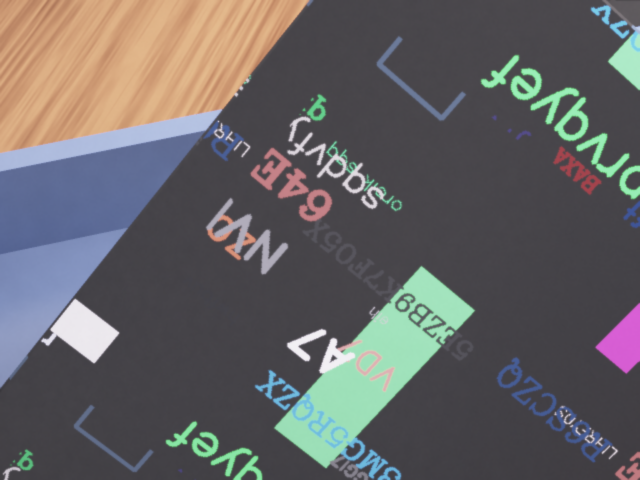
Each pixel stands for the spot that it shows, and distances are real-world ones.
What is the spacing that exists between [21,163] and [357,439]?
260mm

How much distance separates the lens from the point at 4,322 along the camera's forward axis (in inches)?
17.65

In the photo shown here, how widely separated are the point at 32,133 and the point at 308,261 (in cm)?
35.6

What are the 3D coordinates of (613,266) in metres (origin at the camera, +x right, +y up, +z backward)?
(0.077, -0.007, -0.216)

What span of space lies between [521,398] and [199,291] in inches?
3.65

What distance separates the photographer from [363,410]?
0.752ft

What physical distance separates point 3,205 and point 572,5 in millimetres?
328

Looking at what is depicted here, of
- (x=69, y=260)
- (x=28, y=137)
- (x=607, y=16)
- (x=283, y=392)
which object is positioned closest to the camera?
(x=607, y=16)

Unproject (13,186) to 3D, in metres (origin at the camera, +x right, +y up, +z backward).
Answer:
(-0.157, 0.027, -0.423)

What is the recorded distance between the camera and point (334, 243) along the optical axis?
218 millimetres

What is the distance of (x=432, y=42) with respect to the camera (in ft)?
0.670

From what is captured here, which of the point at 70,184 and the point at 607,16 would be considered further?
the point at 70,184

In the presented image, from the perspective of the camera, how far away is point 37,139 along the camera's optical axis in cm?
51.6

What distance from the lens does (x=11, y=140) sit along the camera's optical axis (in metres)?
0.516

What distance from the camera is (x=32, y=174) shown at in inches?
16.47

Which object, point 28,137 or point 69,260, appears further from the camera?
point 28,137

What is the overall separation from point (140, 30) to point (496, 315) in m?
0.414

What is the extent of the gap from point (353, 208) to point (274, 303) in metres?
0.034

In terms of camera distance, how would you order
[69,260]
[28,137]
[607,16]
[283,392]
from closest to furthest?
[607,16] → [283,392] → [69,260] → [28,137]

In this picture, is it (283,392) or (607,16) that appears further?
(283,392)

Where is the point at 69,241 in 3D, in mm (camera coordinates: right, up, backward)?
(-144, -1, -473)

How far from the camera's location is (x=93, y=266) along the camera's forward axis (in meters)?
0.464

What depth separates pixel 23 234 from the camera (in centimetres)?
46.0
